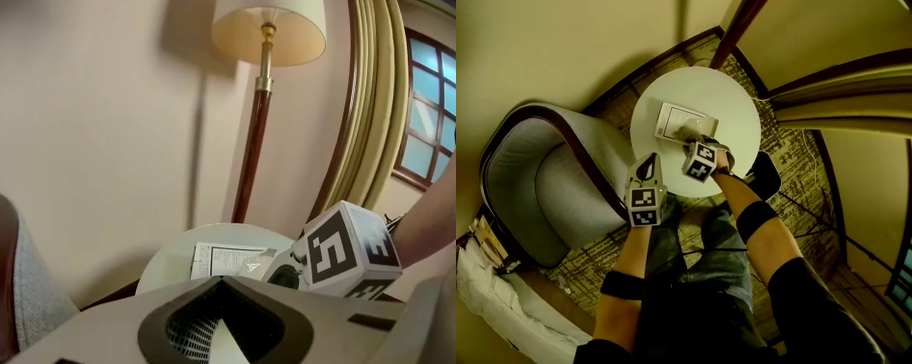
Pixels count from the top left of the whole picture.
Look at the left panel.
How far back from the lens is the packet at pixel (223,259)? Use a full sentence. The packet at pixel (223,259) is at a depth of 29.3 centimeters.
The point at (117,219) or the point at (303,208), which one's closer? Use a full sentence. Of the two, the point at (303,208) and the point at (117,219), the one nearest the camera is the point at (117,219).
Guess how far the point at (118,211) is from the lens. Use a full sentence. The depth of the point at (118,211) is 45.2 centimeters.
